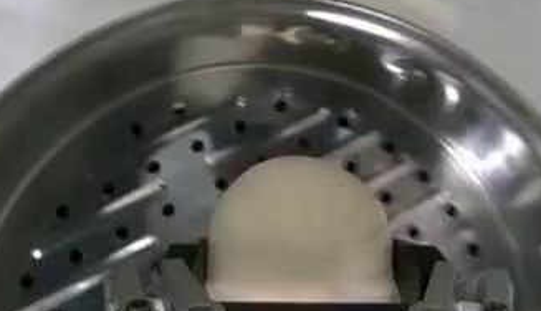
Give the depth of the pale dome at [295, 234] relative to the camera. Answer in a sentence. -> It's about 21.8 cm away.
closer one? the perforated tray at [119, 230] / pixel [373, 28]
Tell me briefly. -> Looks like pixel [373, 28].
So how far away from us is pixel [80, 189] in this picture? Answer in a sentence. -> Pixel [80, 189] sits about 27.2 cm away.
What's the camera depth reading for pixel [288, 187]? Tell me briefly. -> Maybe 22.7 cm.
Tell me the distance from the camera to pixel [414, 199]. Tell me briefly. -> Depth: 28.4 cm.
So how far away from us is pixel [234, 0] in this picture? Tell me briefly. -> 22.8 cm, roughly.
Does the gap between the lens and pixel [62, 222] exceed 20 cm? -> Yes.
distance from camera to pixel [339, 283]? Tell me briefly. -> Looks like 21.2 cm.
